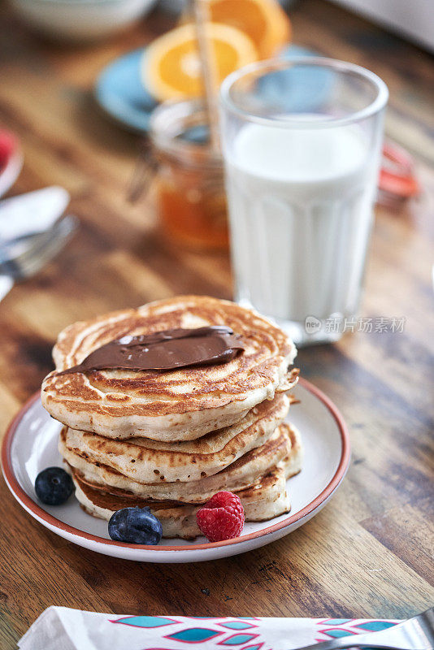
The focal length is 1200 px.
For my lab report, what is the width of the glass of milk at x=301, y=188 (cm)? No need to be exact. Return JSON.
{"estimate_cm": 7}
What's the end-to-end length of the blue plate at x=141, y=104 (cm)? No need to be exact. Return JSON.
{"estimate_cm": 16}
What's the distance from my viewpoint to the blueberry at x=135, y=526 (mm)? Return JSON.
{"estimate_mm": 470}
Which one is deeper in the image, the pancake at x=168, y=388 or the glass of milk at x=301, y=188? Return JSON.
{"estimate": "glass of milk"}
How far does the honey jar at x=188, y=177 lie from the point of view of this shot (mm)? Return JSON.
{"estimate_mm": 669}
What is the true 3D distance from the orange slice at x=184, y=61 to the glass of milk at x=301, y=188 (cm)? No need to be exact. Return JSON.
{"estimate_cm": 24}
